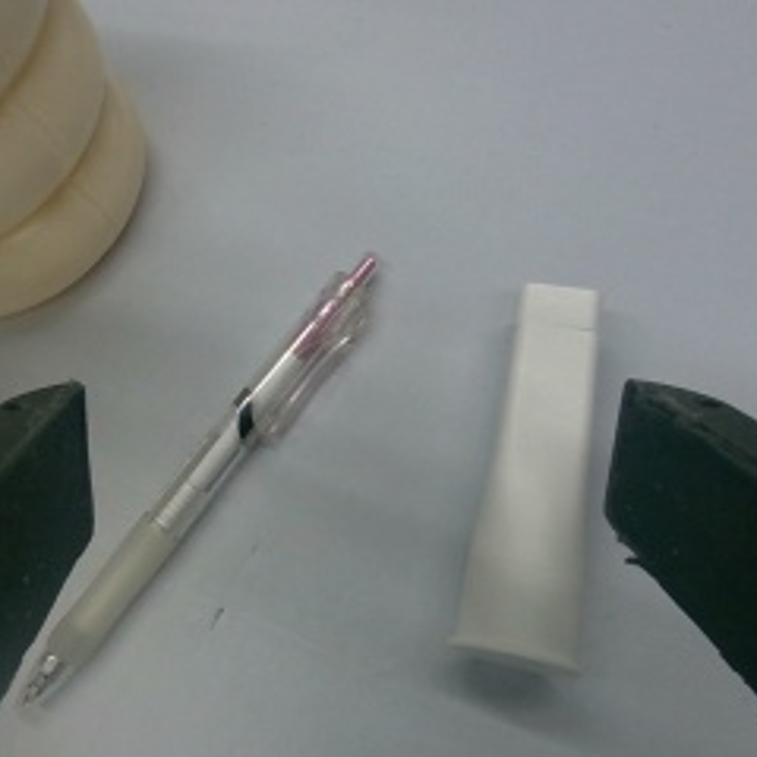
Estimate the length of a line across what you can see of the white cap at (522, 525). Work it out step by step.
Actual span ≈ 8.7 cm
Endpoints: (514, 665), (537, 284)
Span in pixels = √((537 - 514)² + (665 - 284)²) = 382 px
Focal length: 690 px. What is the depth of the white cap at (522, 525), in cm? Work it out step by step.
Distance from the camera = focal length × actual span / span in pixels = 690 × 8.7 / 382 = 15.7 cm
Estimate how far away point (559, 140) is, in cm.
20.6
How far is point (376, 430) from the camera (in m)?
0.181
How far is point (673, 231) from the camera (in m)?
0.187
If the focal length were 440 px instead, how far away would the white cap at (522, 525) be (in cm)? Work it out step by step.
Distance from the camera = focal length × actual span / span in pixels = 440 × 8.7 / 382 = 10.0 cm
